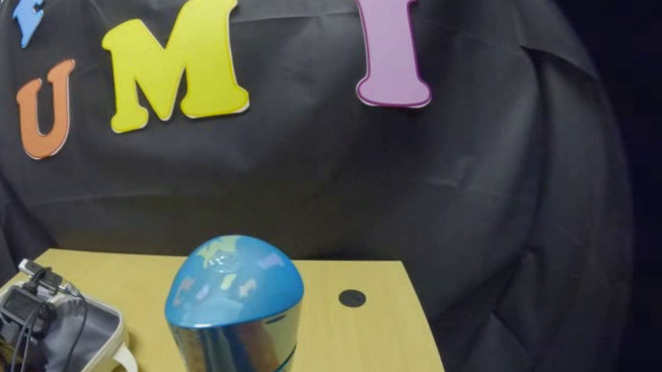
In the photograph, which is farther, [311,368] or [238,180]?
[238,180]

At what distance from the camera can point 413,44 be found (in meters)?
0.644

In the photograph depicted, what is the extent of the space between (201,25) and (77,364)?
0.770 metres

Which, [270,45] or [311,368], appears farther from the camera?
[270,45]

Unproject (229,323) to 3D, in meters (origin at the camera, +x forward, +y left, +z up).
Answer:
(0.066, 0.022, -0.035)

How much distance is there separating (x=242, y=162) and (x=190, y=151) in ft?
0.400

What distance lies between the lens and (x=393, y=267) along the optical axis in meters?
0.740

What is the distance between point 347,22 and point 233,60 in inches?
9.92

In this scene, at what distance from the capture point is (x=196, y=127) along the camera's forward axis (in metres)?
0.675

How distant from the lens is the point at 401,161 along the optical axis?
0.719 meters

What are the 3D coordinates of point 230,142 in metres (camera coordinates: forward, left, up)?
(0.684, 0.204, 0.111)

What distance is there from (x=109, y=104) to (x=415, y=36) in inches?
27.72

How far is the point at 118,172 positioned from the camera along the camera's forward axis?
691 millimetres

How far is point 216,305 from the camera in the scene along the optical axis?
0.068 meters

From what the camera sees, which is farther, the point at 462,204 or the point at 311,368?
the point at 462,204

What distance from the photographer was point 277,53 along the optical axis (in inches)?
25.30

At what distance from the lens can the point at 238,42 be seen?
63.1 cm

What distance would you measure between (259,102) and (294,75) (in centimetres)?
9.8

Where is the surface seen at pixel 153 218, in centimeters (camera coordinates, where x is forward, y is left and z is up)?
(73.2, 43.0, -7.5)

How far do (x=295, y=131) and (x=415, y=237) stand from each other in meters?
0.380

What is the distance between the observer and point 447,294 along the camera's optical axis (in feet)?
2.694
